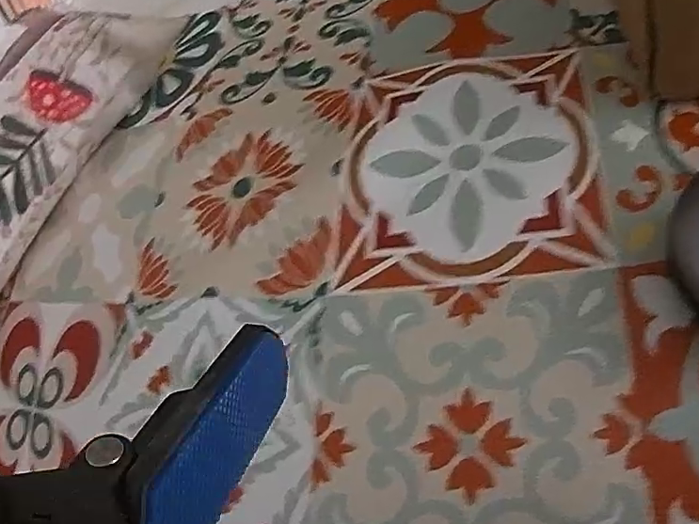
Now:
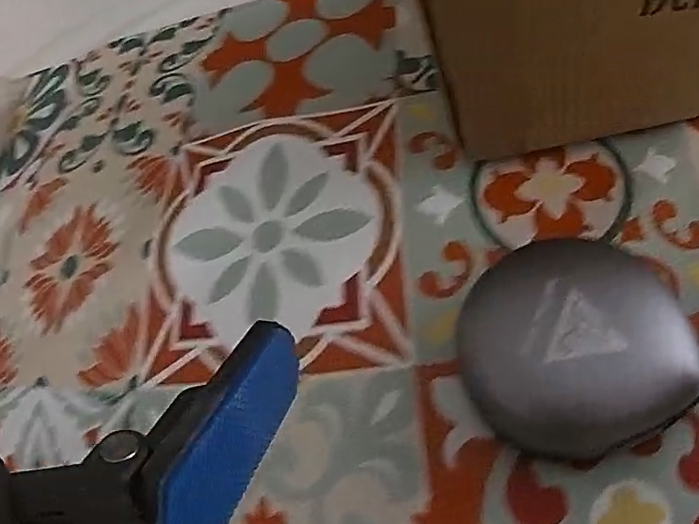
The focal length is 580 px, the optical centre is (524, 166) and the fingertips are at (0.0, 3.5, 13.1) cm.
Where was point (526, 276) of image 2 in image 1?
out of view
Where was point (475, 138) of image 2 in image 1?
[663, 79]
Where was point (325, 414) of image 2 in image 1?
[534, 309]
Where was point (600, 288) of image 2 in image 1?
out of view
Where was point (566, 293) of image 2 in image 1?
out of view
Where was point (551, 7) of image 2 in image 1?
out of view
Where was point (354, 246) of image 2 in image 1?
[553, 166]
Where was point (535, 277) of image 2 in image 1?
out of view
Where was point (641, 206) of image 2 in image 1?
out of view
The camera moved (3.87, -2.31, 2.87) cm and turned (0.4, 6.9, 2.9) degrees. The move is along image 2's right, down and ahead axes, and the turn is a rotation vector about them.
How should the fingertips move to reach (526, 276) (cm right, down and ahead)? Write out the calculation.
Match in image 1: out of view, so can't triangulate
Depth ≈ 13.3 cm
Right of the camera = (x − centre x) × depth / focal length = (526 − 524) × 13.3 / 580 = 0.0 cm
Down from the camera = (y − centre y) × depth / focal length = (276 − 166) × 13.3 / 580 = 2.5 cm
Offset = (right, down, depth) − fingertips = (0.0, 2.5, 13.3) − (0.0, 3.5, 13.1) = (0.0, -1.0, 0.2) cm
Would the fingertips close on that exact spot? yes
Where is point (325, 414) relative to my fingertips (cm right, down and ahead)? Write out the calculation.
Match in image 1: (534, 309)
Lens distortion: too large to triangulate
Depth ≈ 14.1 cm
Right of the camera ≈ -5.4 cm
Down from the camera ≈ 6.7 cm
Offset = (right, down, depth) − fingertips = (-5.4, 6.7, 14.1) − (0.0, 3.5, 13.1) = (-5.4, 3.2, 1.0) cm
Would the fingertips close on that exact spot? no
